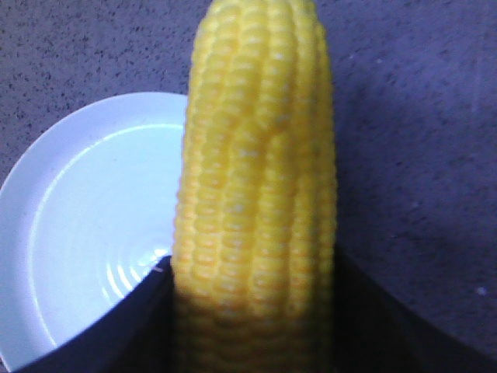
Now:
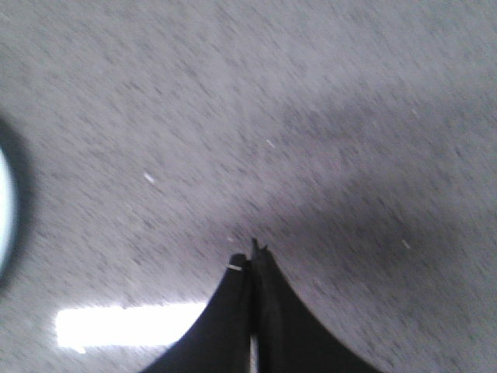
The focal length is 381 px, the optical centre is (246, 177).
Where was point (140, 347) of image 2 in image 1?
out of view
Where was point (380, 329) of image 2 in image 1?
out of view
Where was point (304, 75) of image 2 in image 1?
out of view
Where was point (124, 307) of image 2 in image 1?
out of view
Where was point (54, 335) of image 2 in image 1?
out of view
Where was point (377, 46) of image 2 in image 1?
out of view
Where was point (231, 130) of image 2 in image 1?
out of view
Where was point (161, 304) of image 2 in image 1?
out of view
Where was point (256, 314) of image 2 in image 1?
on the gripper
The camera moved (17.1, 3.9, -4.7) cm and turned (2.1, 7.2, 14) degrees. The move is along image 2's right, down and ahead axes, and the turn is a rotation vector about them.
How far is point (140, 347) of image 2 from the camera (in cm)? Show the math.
Same point in image 1: out of view, so can't triangulate
Estimated depth: about 24.0 cm
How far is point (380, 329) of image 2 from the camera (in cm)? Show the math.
Same point in image 1: out of view, so can't triangulate
Estimated depth: about 23.7 cm
